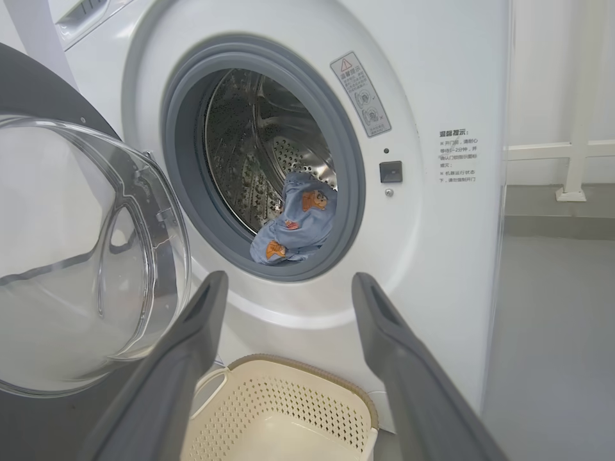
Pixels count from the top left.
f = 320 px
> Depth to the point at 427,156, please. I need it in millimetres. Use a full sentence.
Seen from the camera, the point at 427,156 lies at a depth of 299 mm.
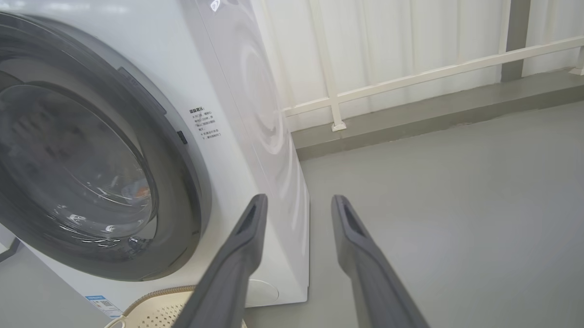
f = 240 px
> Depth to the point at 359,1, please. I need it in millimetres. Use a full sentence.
Seen from the camera, the point at 359,1 lies at a depth of 1072 mm.
